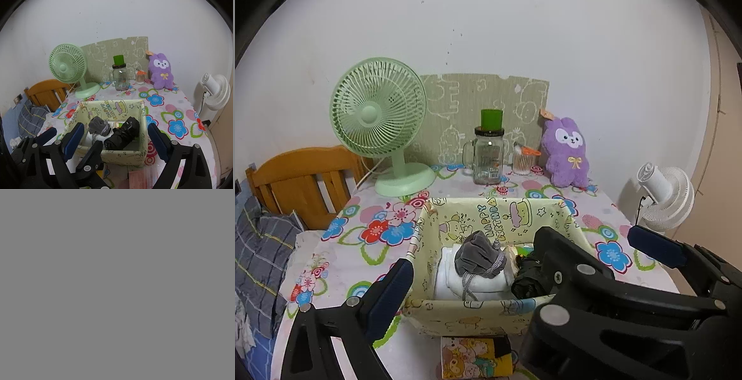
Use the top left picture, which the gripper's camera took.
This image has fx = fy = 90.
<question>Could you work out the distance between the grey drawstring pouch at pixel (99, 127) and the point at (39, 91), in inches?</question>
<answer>around 38.3 inches</answer>
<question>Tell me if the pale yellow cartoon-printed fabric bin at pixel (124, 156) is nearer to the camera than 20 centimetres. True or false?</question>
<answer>true</answer>
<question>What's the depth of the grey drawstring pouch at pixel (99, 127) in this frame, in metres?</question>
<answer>around 0.219 metres</answer>
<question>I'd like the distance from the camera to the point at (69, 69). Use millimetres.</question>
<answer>around 353 millimetres</answer>
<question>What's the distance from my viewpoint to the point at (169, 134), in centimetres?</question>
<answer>around 23.1 centimetres</answer>
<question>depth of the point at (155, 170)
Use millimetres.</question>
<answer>around 155 millimetres</answer>
